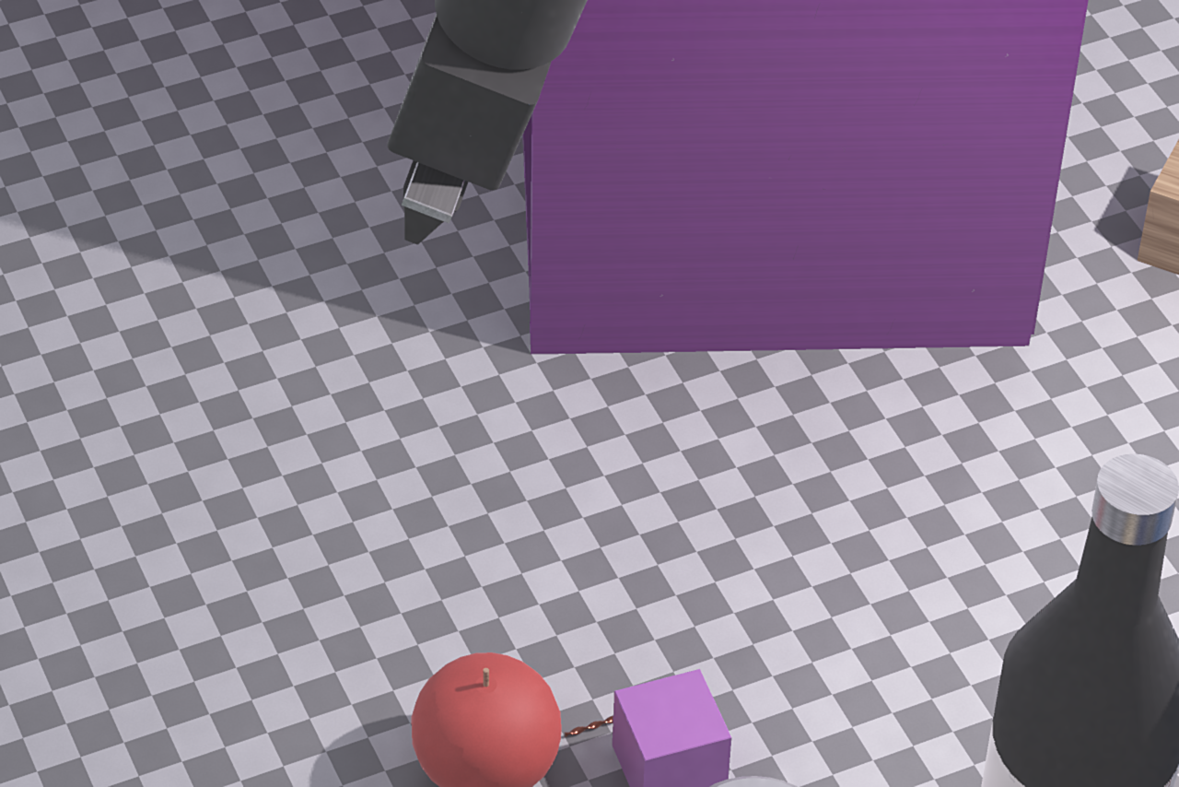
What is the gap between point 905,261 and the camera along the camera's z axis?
169.7 cm

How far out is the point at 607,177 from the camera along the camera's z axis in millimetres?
1648

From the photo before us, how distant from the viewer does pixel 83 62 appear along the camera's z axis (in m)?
1.877

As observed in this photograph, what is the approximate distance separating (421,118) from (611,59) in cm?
21.4

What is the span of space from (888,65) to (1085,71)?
1.030 ft

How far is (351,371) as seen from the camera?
1.724m

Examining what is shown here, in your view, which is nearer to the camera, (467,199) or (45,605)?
(45,605)

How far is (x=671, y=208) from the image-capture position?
166.5cm

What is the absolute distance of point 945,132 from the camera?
1.635 meters

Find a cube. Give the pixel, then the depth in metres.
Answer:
(671,734), 1.524 metres

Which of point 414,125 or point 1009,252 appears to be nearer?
point 414,125

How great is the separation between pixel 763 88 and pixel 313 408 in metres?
0.280

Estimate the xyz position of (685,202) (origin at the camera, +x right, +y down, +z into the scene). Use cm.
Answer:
(4.6, -9.1, 166.2)

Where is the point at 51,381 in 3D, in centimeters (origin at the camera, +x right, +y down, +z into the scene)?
(-26.6, -0.6, 171.6)

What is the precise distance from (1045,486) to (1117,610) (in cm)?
37.5

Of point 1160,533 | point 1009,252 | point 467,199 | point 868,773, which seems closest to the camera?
point 1160,533

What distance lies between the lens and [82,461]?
168.0 centimetres

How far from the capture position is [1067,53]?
1.602 meters
